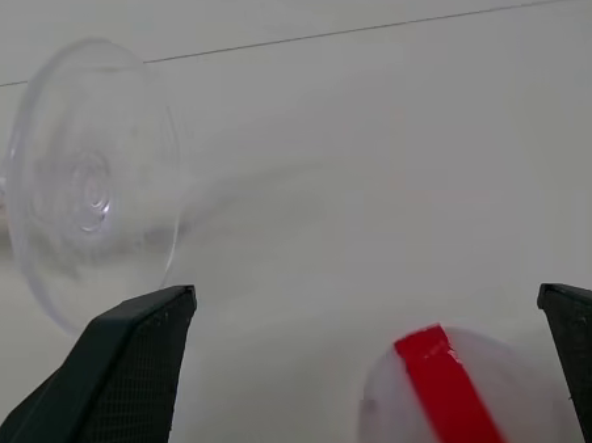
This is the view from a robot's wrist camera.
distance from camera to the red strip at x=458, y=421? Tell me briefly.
Close to 9.5 cm.

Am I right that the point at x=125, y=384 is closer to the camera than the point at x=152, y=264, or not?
yes

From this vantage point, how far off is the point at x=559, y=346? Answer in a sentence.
The depth is 9.3 cm.

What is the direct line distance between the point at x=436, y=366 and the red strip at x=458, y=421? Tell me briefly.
Approximately 1.2 cm.

